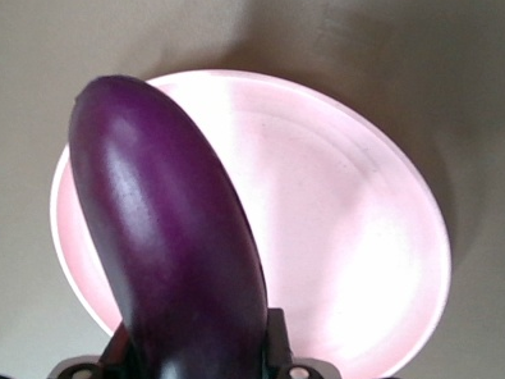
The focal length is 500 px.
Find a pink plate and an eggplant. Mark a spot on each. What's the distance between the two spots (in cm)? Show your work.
Pink plate: at (343, 213), depth ≈ 23.9 cm
Eggplant: at (168, 224), depth ≈ 10.7 cm
Gap in the image plane ≈ 6.8 cm
Depth gap = 23.9 - 10.7 = 13.2 cm
Total distance = √(gap in the image plane² + depth gap²) = √(6.8² + 13.2²) = 14.8 cm
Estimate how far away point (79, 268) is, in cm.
27.0
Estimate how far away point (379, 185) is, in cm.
22.7
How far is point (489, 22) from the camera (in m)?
0.196
